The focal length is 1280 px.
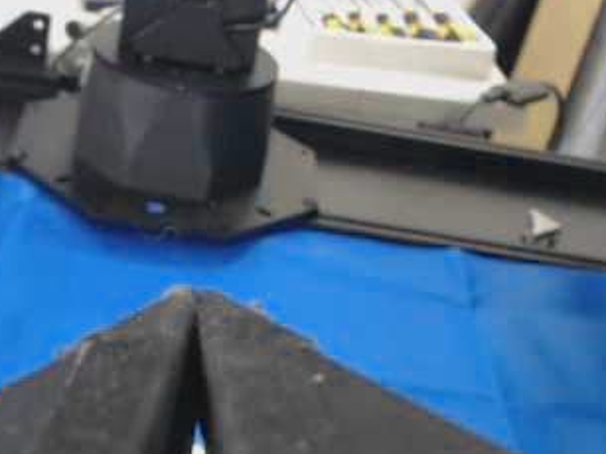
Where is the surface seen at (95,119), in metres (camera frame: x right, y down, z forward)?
(-0.126, -0.065, 0.777)

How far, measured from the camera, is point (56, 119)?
85.6 cm

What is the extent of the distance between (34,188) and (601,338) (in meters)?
0.361

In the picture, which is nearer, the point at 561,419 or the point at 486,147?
the point at 561,419

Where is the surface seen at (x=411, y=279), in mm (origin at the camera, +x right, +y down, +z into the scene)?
(67, 33, 802)

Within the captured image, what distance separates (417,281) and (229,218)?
0.403ft

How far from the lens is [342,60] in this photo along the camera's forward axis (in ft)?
3.642

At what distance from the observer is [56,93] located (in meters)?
0.928

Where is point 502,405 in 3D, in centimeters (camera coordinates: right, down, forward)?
(10.7, 9.6, 69.5)

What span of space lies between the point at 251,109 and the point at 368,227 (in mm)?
124

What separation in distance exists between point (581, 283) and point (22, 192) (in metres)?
0.361

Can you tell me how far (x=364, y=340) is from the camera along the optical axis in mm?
727

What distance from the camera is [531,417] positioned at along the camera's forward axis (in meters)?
0.691

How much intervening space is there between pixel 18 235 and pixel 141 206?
7.5 centimetres

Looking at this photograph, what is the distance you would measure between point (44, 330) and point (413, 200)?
32.3 cm

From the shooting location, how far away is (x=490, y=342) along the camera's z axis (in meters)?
0.750

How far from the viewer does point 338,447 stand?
3.58 inches

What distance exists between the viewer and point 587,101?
2.729 m

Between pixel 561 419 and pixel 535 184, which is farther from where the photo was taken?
pixel 535 184

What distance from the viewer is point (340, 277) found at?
789 mm
